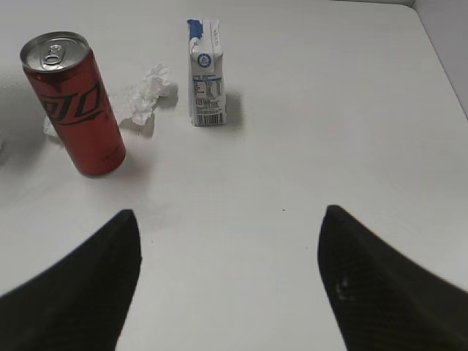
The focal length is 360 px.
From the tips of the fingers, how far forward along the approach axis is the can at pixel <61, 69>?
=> About 0.185 meters
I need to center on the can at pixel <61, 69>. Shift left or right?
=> Left
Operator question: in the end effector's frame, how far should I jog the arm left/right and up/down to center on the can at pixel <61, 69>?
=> Left by 0.127 meters / up by 0.023 meters
